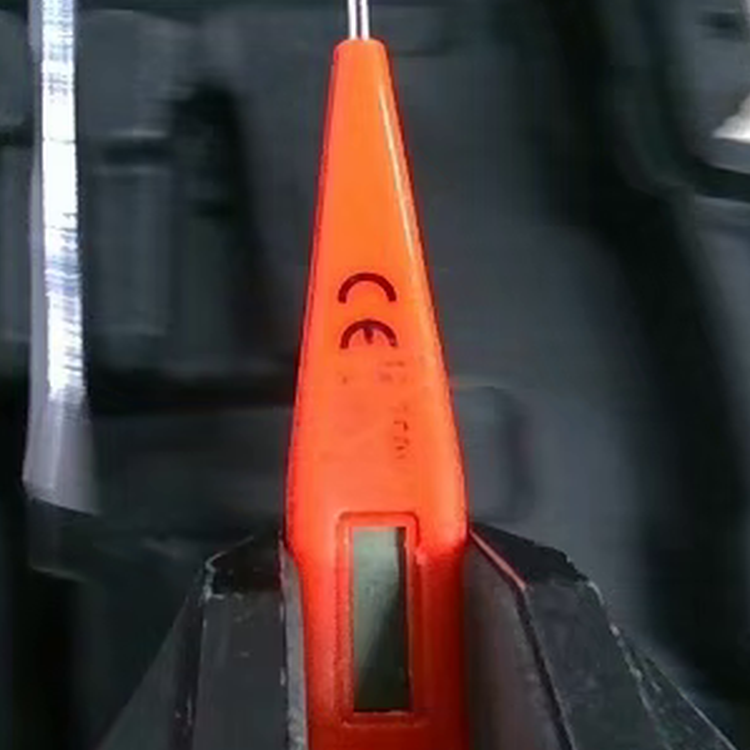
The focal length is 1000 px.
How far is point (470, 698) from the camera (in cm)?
8.6
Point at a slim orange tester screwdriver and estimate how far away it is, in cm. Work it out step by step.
Location: (369, 435)
Endpoints: (293, 560), (463, 554)
Span in pixels = √((463 − 293)² + (560 − 554)²) = 170 px
Actual span ≈ 1.5 cm
Distance from the camera = focal length × actual span ÷ span in pixels = 1000 × 1.5 ÷ 170 = 8.8 cm
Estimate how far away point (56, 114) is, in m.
0.126
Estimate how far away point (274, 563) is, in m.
0.086
